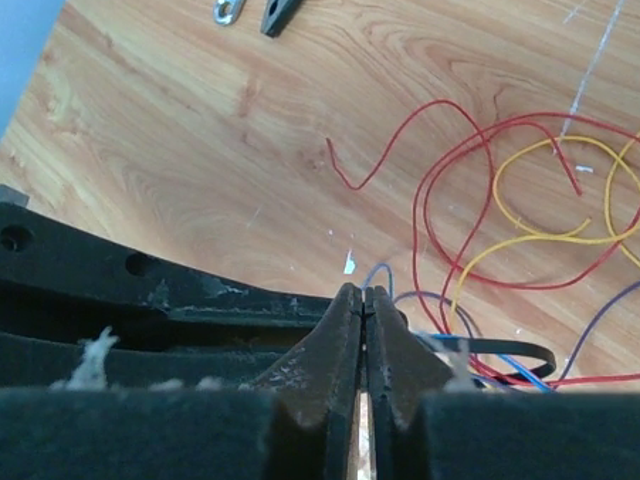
**Question:** which one closer to camera, point (304, 331) or point (501, 297)?
**Answer:** Closer: point (304, 331)

**Question:** which one closer to camera, point (185, 129) or point (358, 284)?
**Answer:** Closer: point (358, 284)

**Question:** which one closer to camera, point (202, 342) or point (320, 97)?
**Answer:** Closer: point (202, 342)

**Question:** Distance from point (501, 297) to point (304, 331)?
**Answer:** 186 mm

**Question:** Find the distance between point (320, 97) and point (358, 284).
**Answer:** Around 142 mm.

